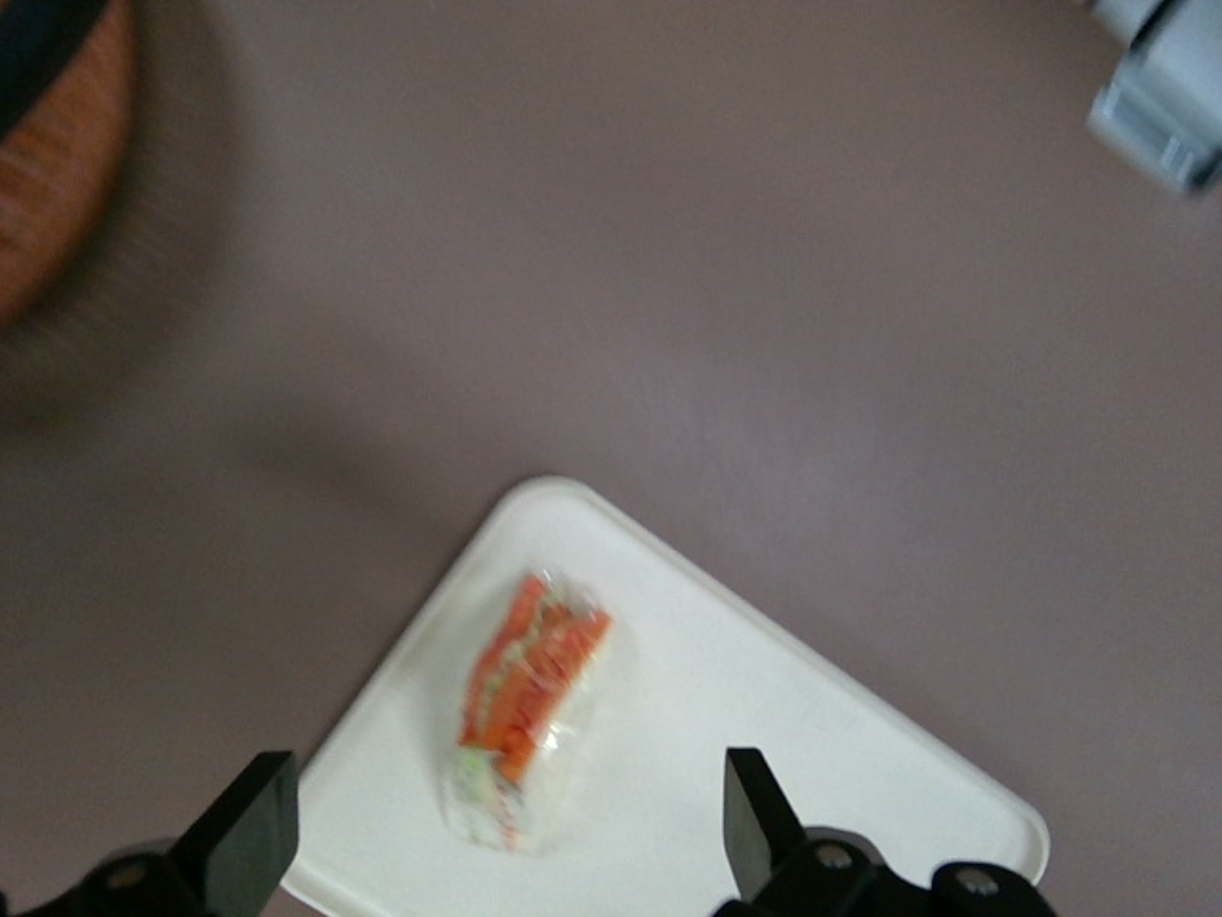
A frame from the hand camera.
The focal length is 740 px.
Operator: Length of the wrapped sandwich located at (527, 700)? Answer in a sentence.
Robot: Physically, the wrapped sandwich located at (527, 700) is about 0.145 metres in length.
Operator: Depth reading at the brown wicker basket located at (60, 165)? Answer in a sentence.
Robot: The camera depth at the brown wicker basket located at (60, 165) is 0.302 metres.
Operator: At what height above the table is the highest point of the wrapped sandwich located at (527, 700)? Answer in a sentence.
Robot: Measured up from the table, the highest point of the wrapped sandwich located at (527, 700) is at 0.037 metres.
